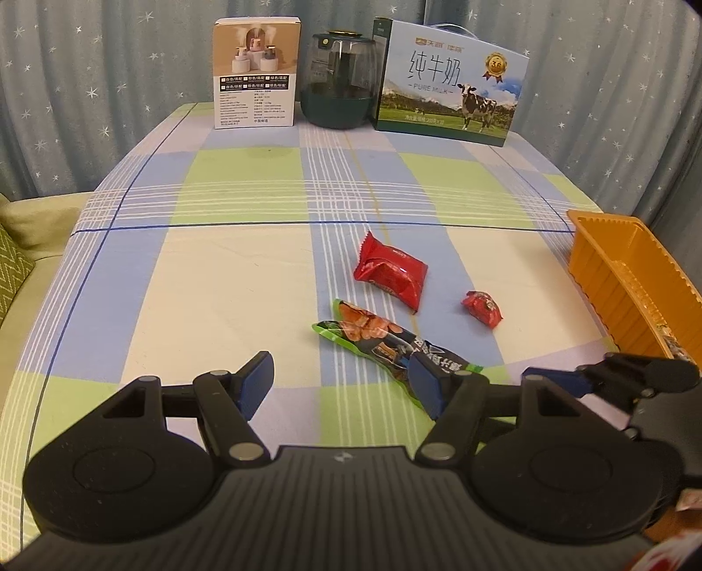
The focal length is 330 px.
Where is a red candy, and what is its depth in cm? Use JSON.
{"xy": [393, 270], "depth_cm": 25.4}
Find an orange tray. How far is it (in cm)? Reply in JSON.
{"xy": [608, 240], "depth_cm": 32.9}
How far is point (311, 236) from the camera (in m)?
0.313
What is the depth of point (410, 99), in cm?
48.6
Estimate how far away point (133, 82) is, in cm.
55.5
